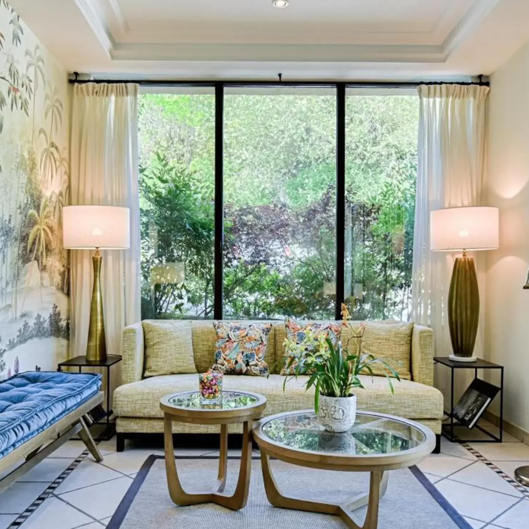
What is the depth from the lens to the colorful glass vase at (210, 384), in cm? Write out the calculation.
Edge pixels: (211, 367), (211, 399)
Physical size parallel to the image plane ≈ 17.1 cm
Size in the image = 399 − 367 = 32 px
Focal length ≈ 550 px
Distance = focal length × physical size ÷ size in the image = 550 × 17.1 ÷ 32 = 293.9 cm
